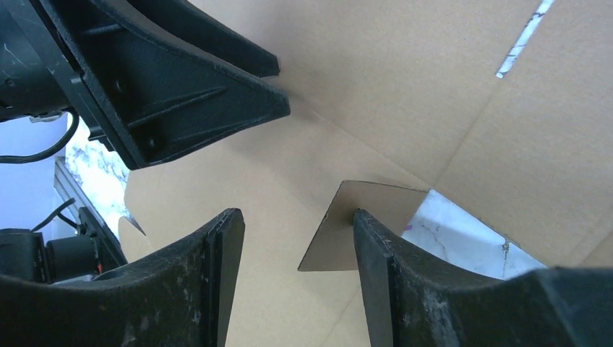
Q: How far into the scene is the point at (120, 150), counting from the camera? Round it.
A: About 6 inches.
Q: How far away from the viewer does the point at (79, 144) sit? Round it.
A: It's roughly 22 inches from the lens.
Q: What is the true 3D distance from the point at (184, 23) to the point at (256, 301)? Round it.
A: Straight line: 8 inches.
Q: Give me the depth of the point at (487, 51). Round it.
A: Depth: 6 inches.
Q: From where the camera is, is the point at (184, 23) the more distant one compared to the point at (256, 301)? Write 1 for yes and 0 for no.
A: 0
Q: Could you estimate how far the point at (87, 82) is from the camera? Round it.
A: The camera is 5 inches from the point at (87, 82).
Q: Estimate the distance that separates the point at (487, 51) and the point at (23, 276). Round it.
A: Approximately 21 inches.
Q: i need the depth for the point at (23, 276)
Round it.
A: The camera is 15 inches from the point at (23, 276).
